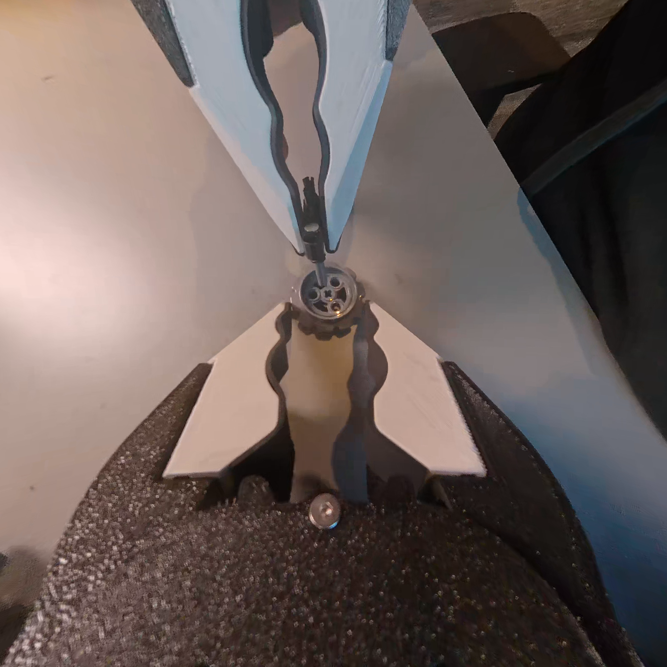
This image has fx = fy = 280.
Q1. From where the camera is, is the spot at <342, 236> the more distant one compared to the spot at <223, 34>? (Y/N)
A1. Y

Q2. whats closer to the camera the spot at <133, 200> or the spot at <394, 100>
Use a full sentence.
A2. Looking at the spot at <133, 200> and the spot at <394, 100>, the camera sits closer to the spot at <133, 200>.

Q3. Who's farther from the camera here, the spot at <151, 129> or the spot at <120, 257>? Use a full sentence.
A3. Between the spot at <120, 257> and the spot at <151, 129>, the one that lies farther from the camera is the spot at <151, 129>.

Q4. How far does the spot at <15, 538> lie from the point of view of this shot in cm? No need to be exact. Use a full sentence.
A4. The depth of the spot at <15, 538> is 12 cm.

